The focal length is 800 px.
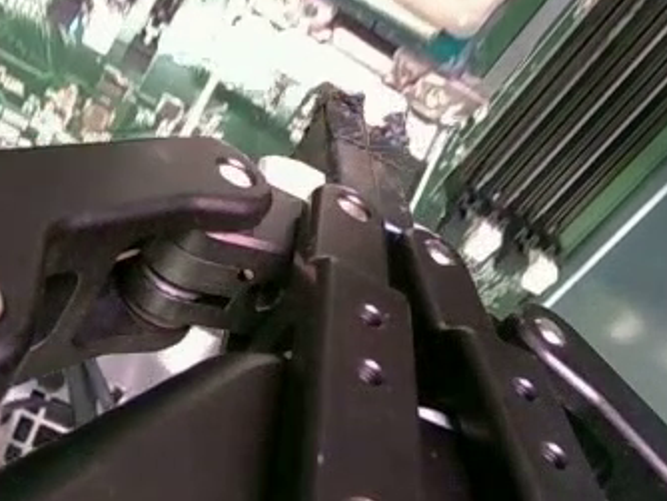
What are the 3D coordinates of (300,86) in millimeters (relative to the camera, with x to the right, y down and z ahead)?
(-9, -44, 212)

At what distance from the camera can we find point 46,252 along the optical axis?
0.081 metres

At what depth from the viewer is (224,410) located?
0.078 meters

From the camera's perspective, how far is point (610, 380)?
0.117 m

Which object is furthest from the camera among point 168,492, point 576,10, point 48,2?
point 576,10

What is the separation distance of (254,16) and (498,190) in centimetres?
8.3

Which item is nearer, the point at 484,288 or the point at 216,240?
the point at 216,240

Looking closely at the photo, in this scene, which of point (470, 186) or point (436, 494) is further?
point (470, 186)

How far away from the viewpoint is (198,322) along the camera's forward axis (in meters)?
0.113

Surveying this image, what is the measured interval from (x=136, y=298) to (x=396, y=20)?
0.116 meters

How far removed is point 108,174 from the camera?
3.81 inches

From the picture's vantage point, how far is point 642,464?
10.6cm

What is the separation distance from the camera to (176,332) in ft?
0.369

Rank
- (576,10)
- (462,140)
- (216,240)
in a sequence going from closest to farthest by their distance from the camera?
(216,240)
(576,10)
(462,140)

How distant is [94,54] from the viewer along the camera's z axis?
206 mm

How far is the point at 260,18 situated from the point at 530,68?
71 mm

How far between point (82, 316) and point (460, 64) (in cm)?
13.4

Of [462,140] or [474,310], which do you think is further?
[462,140]

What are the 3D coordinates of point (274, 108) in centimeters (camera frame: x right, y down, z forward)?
(-1.6, -3.9, 21.5)

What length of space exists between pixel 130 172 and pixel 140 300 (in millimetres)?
19

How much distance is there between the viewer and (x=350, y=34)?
19.9 cm

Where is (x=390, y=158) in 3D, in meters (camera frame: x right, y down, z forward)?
(0.011, -0.018, 0.153)
